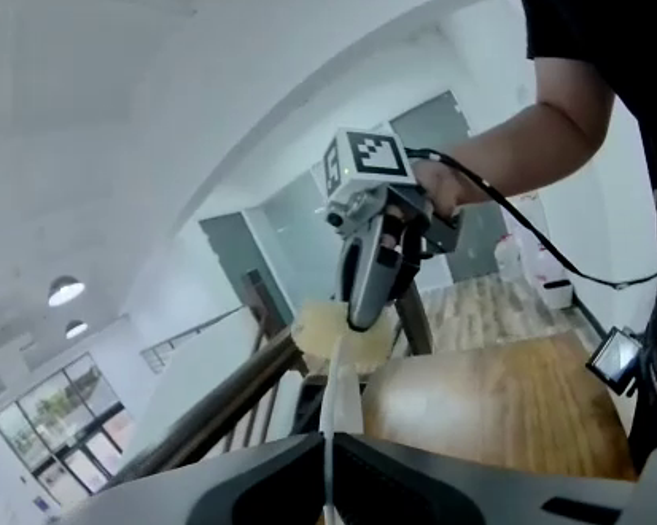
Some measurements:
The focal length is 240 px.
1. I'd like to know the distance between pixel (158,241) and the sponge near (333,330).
12 feet
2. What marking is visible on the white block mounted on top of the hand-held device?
It bears a pixelated black-and-white square marker.
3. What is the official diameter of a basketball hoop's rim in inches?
18 inches
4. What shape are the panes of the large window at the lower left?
The window panes are rectangular.
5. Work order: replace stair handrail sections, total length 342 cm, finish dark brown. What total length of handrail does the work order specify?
The work order specifies a total length of 342 cm.
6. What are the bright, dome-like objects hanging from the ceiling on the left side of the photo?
They are ceiling lamps.
